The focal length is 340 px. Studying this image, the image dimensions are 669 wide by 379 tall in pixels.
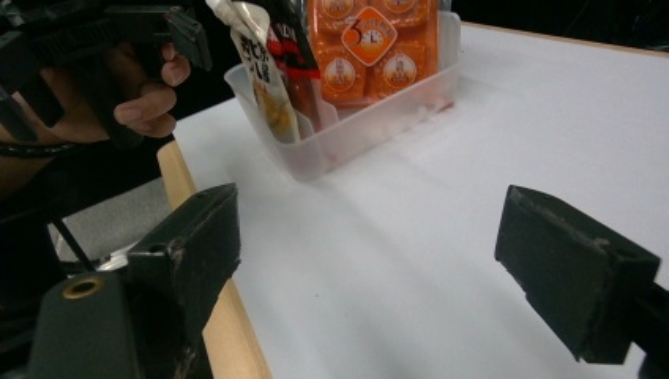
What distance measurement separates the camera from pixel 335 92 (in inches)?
15.88

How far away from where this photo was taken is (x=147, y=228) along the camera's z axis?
1439 millimetres

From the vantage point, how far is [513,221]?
83 mm

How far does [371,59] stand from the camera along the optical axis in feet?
1.260

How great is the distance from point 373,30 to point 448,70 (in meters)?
0.094

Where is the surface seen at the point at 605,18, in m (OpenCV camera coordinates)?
(1.020, -0.642, 1.281)

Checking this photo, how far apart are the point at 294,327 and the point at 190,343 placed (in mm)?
180

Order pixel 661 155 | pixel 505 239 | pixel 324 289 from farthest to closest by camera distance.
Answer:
pixel 661 155, pixel 324 289, pixel 505 239

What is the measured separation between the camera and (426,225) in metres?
0.272

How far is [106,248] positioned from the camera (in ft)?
4.535

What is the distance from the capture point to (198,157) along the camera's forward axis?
44.1 centimetres

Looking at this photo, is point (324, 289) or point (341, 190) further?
point (341, 190)

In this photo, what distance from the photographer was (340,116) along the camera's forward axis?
16.89 inches

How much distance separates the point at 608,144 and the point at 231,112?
1.512 ft

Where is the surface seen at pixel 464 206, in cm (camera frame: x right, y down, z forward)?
(10.6, 1.4, 27.8)

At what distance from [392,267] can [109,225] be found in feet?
5.316

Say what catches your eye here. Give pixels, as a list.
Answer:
- clear plastic tub (355, 125)
